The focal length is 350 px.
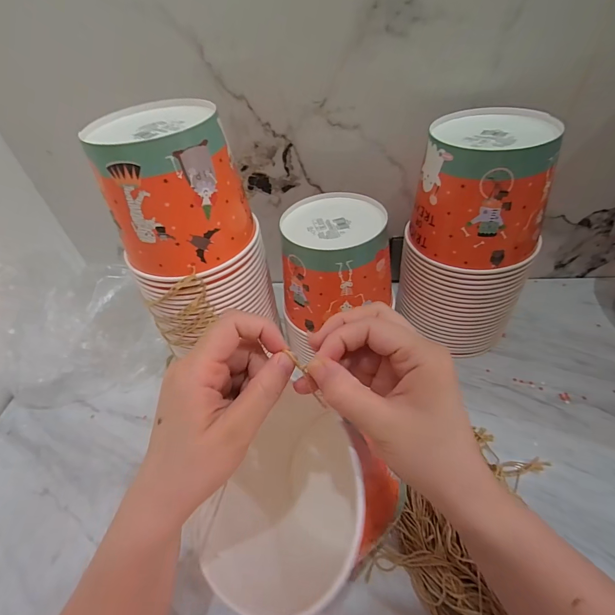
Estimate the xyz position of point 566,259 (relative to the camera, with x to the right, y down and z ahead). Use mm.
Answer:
(440, -82, 606)

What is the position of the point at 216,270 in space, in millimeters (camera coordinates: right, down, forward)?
(-100, -40, 386)

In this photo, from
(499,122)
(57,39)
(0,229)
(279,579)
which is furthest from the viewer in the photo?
(0,229)

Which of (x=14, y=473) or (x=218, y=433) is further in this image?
(x=14, y=473)

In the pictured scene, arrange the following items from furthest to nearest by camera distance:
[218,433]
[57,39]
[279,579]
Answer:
[57,39] → [279,579] → [218,433]

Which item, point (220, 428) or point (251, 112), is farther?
point (251, 112)

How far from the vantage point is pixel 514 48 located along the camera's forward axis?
409mm

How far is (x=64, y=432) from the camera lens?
49.3cm

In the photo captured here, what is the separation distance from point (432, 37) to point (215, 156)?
294 mm

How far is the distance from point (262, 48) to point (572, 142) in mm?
441

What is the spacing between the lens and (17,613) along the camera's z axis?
0.357m

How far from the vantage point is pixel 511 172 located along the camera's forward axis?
14.03 inches

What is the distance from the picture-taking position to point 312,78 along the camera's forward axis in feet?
1.494

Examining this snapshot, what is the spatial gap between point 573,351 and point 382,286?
0.309 m

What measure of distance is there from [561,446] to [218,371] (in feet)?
1.391

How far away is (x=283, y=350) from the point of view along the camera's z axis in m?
0.223

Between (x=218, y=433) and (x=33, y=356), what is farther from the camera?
(x=33, y=356)

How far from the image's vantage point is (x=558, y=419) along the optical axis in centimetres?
44.7

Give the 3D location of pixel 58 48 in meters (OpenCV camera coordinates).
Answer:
(-0.312, -0.324, 0.444)

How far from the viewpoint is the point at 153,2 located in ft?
1.365

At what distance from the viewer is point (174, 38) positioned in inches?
17.16

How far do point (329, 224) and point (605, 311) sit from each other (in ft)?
1.583

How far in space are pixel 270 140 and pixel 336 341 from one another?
1.284ft
